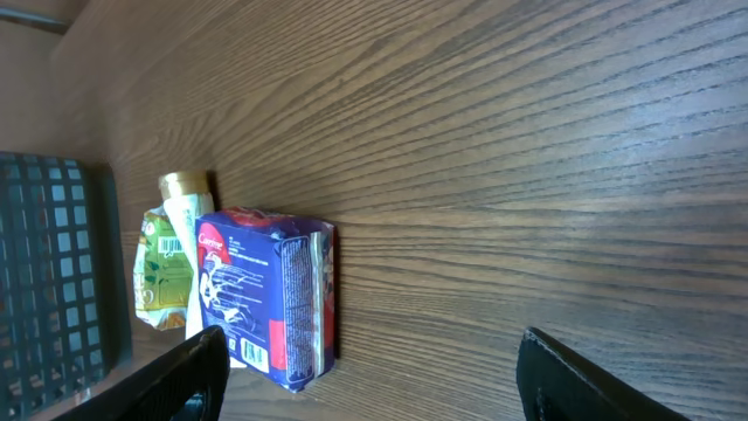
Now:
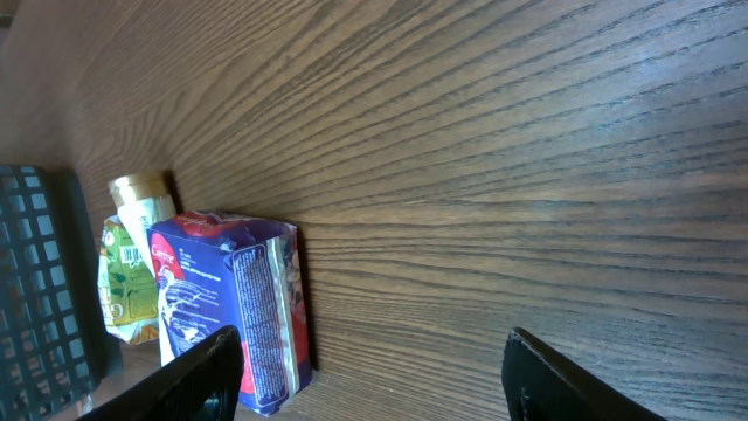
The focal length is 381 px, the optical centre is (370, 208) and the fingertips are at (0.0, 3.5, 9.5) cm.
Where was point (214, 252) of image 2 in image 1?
[264, 239]
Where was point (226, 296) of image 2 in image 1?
[271, 279]
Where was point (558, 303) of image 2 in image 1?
[562, 295]
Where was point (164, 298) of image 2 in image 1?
[209, 280]
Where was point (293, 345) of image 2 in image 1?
[323, 330]
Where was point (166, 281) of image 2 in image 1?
[213, 265]
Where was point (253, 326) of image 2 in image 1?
[291, 308]
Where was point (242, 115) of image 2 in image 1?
[292, 126]
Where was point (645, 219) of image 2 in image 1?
[636, 227]
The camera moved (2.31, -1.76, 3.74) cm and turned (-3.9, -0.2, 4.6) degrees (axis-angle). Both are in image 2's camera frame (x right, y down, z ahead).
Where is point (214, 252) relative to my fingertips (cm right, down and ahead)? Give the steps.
In image 1: (264, 239)
Lens distortion: small
With the camera's turn undone = (264, 239) rotated by (3.9, 0.2, -4.6) degrees = (268, 221)
Disparity in x = 268 - 214 = 54 px
Pixels from centre = 268 - 370 = -102 px
Depth = (focal length · move right - pixels from centre · move ahead) / disparity = (381 · 2.31 - (-102) · 3.74) / 54 = (880.11 - (-381.48)) / 54 = 1261.59 / 54 = 23.4 cm
Right of the camera = (x - centre x) · depth / focal length = (214 - 370) · 23.4 / 381 = -9.6 cm
Down from the camera = (y - centre y) · depth / focal length = (252 - 208) · 23.4 / 381 = 2.7 cm
Offset = (right, down, depth) - fingertips = (-9.6, 2.7, 23.4) - (0.0, 3.5, 9.5) = (-9.6, -0.8, 13.9) cm
Would the fingertips close on that exact spot? no
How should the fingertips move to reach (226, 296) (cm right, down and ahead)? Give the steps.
In image 1: (271, 279)
Lens distortion: small
With the camera's turn undone = (271, 279) rotated by (3.9, 0.2, -4.6) degrees = (278, 260)
Disparity in x = 278 - 226 = 52 px
Pixels from centre = 278 - 370 = -92 px
Depth = (focal length · move right - pixels from centre · move ahead) / disparity = (381 · 2.31 - (-92) · 3.74) / 52 = (880.11 - (-344.08)) / 52 = 1224.19 / 52 = 23.5 cm
Right of the camera = (x - centre x) · depth / focal length = (226 - 370) · 23.5 / 381 = -8.9 cm
Down from the camera = (y - centre y) · depth / focal length = (296 - 208) · 23.5 / 381 = 5.4 cm
Offset = (right, down, depth) - fingertips = (-8.9, 5.4, 23.5) - (0.0, 3.5, 9.5) = (-8.9, 1.9, 14.0) cm
Would the fingertips close on that exact spot? no
